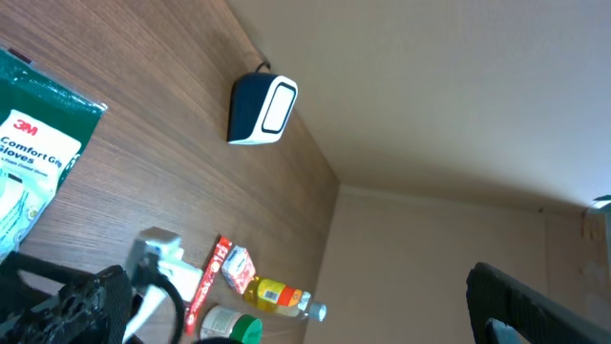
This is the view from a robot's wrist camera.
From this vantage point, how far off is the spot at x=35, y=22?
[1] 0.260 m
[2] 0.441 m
1

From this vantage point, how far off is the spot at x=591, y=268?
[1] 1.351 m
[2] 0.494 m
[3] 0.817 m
3

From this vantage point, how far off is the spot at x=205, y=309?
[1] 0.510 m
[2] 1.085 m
1

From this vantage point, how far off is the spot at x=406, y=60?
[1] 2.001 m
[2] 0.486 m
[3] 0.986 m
2

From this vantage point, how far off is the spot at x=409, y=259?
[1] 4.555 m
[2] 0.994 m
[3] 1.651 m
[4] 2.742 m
2

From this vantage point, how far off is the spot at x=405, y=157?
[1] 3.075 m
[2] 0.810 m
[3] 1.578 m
2

